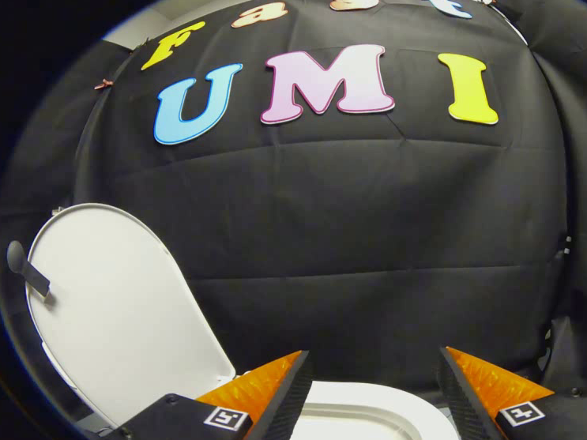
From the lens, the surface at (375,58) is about sixty-two centimetres away.
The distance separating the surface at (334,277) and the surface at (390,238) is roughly nineteen centimetres.
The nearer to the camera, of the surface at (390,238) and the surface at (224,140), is the surface at (390,238).
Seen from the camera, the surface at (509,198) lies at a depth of fifty-three centimetres.
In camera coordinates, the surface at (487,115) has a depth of fifty-five centimetres.
